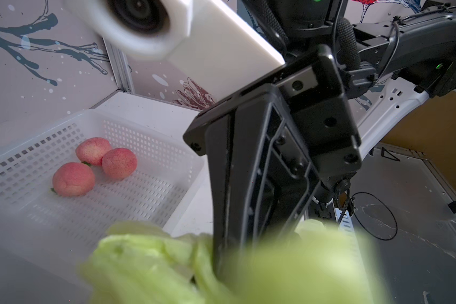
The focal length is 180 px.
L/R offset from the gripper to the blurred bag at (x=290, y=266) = right by 1.3 cm
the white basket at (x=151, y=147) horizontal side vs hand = left
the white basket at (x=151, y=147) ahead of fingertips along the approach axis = 32.7 cm
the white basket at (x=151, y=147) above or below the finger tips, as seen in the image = above
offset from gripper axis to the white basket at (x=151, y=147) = left by 25.4 cm / down by 13.0 cm
